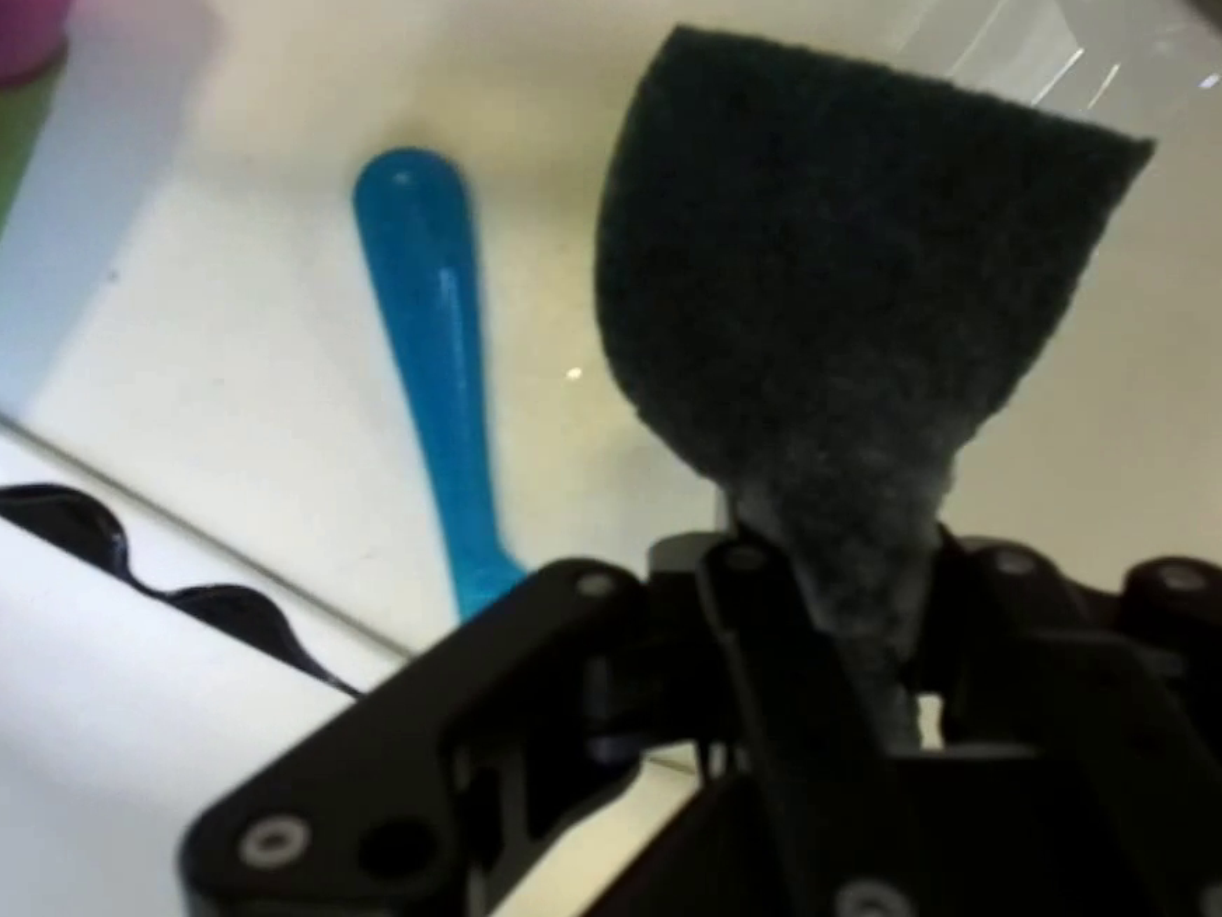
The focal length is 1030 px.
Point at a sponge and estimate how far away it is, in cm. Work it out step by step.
Pixel: (858, 211)
Opposite edges: (595, 271), (978, 427)
Apparent size = √((978 - 595)² + (427 - 271)²) = 414 px
Physical size ≈ 5.4 cm
Distance from the camera = focal length · physical size / apparent size = 1030 · 5.4 / 414 = 13.4 cm
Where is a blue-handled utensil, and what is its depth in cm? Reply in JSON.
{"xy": [415, 225], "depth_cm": 20.3}
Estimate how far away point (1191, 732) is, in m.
0.089
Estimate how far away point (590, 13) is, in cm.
18.9
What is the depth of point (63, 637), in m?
0.242
